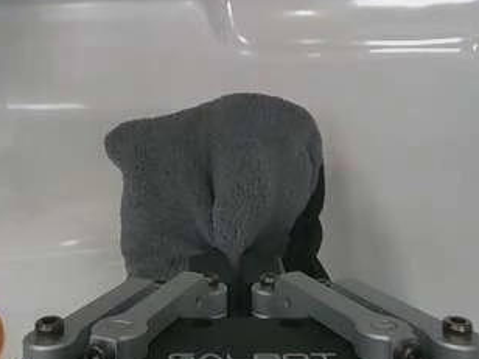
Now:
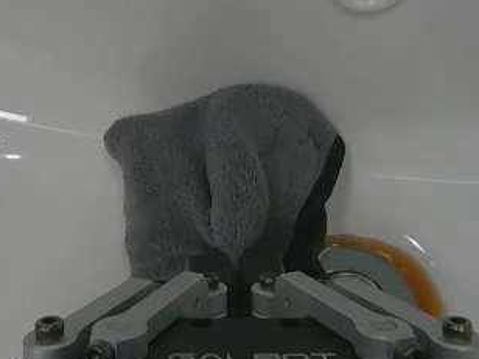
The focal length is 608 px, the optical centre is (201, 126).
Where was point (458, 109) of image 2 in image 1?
[9, 211]
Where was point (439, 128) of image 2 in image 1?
[3, 223]
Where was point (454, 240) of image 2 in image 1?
[19, 292]
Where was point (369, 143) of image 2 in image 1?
out of view
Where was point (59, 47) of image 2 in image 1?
out of view
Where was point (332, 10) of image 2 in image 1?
out of view
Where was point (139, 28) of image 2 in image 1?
out of view
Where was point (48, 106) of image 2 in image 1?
out of view
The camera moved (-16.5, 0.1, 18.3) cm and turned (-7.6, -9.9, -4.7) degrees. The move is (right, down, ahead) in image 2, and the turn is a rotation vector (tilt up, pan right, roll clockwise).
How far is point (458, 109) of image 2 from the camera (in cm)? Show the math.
In image 1: (9, 211)
Lens distortion: small
Without the rotation = (9, 211) rotated by (7.6, 9.9, 4.7) degrees = (118, 117)
Shift in x = 118 - 458 = -340 px
Pixels from centre = 118 - 201 = -83 px
Depth = (focal length * move right - pixels from centre * move ahead) / shift = (608 * (-16.5) - (-83) * 18.3) / (-340) = (-10032 - (-1518.9)) / (-340) = -8513.1 / (-340) = 25.0 cm
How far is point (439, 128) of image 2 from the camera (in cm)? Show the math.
In image 1: (3, 223)
Lens distortion: small
Without the rotation = (3, 223) rotated by (7.6, 9.9, 4.7) degrees = (112, 128)
Shift in x = 112 - 439 = -327 px
Pixels from centre = 112 - 201 = -89 px
Depth = (focal length * move right - pixels from centre * move ahead) / shift = (608 * (-16.5) - (-89) * 18.3) / (-327) = (-10032 - (-1628.7)) / (-327) = -8403.3 / (-327) = 25.7 cm
